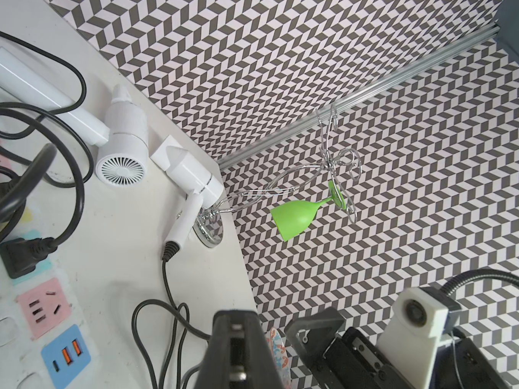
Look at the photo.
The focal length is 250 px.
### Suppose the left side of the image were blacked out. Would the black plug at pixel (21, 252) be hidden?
yes

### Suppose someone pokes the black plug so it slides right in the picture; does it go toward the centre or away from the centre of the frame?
toward the centre

